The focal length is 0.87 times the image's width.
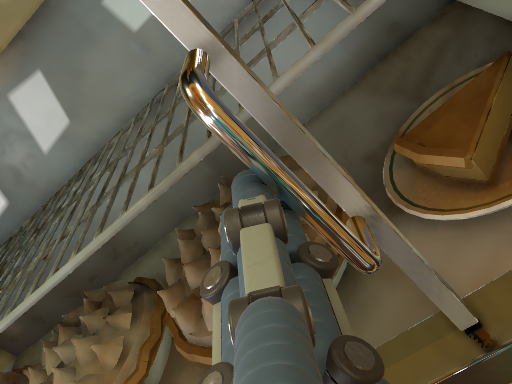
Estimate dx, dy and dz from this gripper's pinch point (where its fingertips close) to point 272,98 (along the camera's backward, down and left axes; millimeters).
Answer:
(-13, -49, -6)

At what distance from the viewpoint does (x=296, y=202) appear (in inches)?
6.58

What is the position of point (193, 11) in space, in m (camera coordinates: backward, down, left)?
(-0.170, -0.068, 0.024)

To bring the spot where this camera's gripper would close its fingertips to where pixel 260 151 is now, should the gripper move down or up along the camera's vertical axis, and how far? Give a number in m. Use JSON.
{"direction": "up", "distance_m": 0.024}

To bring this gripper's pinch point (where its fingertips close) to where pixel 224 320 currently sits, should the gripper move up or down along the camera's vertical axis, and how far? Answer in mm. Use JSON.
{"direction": "down", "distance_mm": 28}

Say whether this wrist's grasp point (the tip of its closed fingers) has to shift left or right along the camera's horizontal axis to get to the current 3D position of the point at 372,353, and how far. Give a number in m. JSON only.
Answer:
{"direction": "right", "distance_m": 0.029}

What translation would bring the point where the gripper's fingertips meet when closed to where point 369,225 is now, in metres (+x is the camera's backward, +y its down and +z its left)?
(-0.050, 0.007, -0.056)

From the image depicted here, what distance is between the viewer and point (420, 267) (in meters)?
0.243

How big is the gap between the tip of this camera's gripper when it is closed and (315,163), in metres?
0.046

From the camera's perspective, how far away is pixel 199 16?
6.81 inches

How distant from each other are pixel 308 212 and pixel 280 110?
4.8 centimetres

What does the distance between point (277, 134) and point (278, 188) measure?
1.61 inches

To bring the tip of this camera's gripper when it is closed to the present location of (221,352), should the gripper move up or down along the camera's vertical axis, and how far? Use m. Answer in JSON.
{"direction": "down", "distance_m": 0.036}

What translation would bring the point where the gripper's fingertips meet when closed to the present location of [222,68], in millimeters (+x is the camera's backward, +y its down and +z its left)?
(-5, -60, 14)

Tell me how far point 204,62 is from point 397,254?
0.469 ft

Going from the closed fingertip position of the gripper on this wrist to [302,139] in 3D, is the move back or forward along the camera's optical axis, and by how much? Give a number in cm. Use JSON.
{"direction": "forward", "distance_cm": 2.3}

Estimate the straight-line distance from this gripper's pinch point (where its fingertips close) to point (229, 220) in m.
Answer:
0.040

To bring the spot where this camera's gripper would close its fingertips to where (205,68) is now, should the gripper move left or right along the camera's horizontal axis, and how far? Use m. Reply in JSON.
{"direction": "left", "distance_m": 0.019}

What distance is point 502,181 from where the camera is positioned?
1.036 ft

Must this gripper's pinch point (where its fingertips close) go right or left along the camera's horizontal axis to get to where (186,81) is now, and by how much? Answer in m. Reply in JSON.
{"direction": "left", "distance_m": 0.024}
